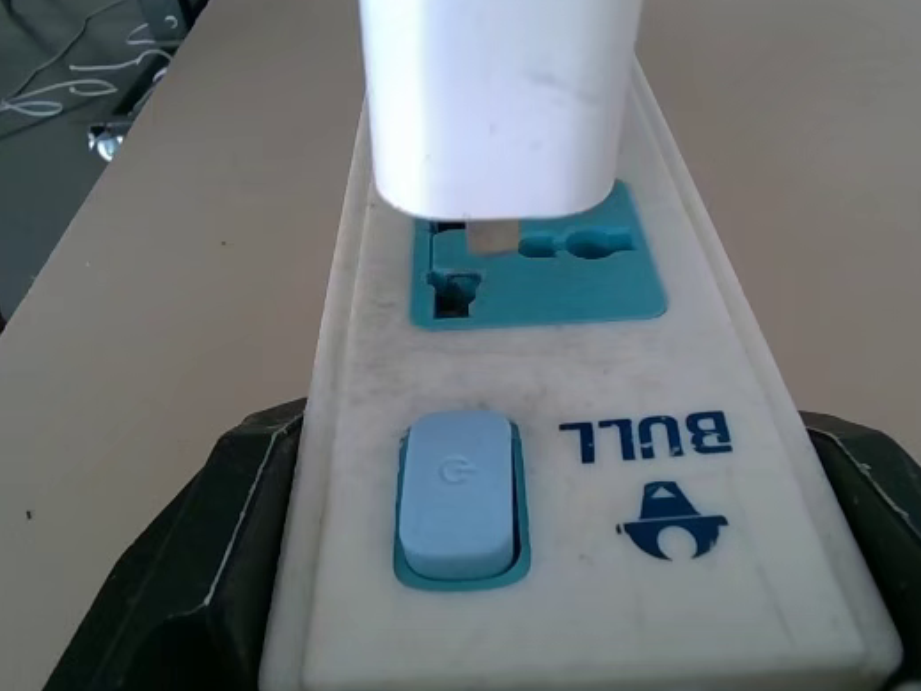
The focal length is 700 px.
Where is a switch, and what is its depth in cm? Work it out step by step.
Position in the image: (453, 491)
Opposite edges: (453, 413), (457, 579)
Size in the image = √((457 − 453)² + (579 − 413)²) = 166 px
Actual size ≈ 1.7 cm
Depth = focal length × actual size / size in the image = 700 × 1.7 / 166 = 7.2 cm
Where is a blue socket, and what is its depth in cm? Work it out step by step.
Position in the image: (533, 274)
Opposite edges: (412, 264), (648, 249)
Size in the image = √((648 − 412)² + (264 − 249)²) = 236 px
Actual size ≈ 3.2 cm
Depth = focal length × actual size / size in the image = 700 × 3.2 / 236 = 9.5 cm
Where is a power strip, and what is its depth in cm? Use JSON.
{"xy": [543, 444], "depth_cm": 7.6}
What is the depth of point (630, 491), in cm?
7.2
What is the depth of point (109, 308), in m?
0.154
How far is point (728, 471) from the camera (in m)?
0.073
